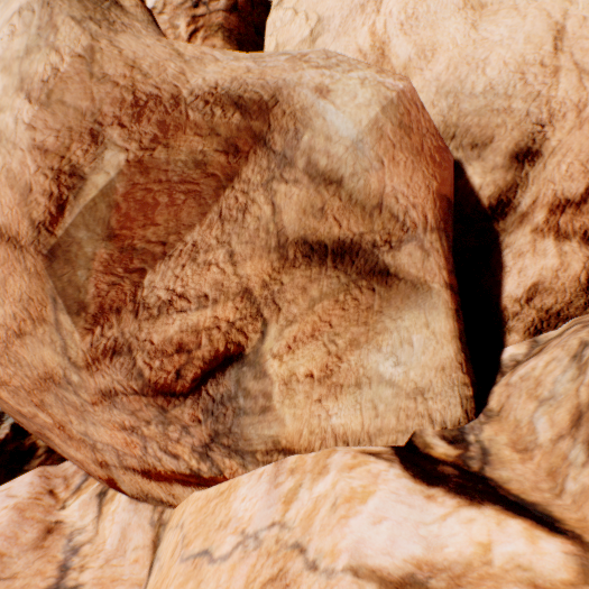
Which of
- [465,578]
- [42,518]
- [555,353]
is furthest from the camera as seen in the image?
[42,518]

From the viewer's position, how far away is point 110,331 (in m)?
4.25

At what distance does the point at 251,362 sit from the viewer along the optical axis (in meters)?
4.43

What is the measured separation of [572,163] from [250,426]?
5.86m

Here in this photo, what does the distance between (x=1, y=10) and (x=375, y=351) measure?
6.94 m

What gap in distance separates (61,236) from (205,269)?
1.69 metres

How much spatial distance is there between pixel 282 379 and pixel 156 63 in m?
4.23

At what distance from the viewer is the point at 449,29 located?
6.28 metres

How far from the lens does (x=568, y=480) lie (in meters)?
3.06

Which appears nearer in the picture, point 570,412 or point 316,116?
point 570,412

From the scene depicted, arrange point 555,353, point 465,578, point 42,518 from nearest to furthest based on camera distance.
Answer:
1. point 465,578
2. point 555,353
3. point 42,518

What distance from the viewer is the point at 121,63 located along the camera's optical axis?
4227 mm

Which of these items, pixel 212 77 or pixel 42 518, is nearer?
pixel 212 77

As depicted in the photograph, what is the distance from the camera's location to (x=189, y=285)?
447cm

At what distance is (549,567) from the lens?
2150mm

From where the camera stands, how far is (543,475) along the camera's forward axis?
3.34 metres

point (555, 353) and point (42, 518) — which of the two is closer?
point (555, 353)

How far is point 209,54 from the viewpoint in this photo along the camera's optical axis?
192 inches

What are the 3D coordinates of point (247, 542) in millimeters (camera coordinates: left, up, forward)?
(471, -2438, 3450)

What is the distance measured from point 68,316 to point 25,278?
0.73m

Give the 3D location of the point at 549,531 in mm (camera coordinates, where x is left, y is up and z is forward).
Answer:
(-1693, -1586, 2486)

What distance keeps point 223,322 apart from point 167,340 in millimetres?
720

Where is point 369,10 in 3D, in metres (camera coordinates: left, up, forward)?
(-1.30, 4.99, 6.54)
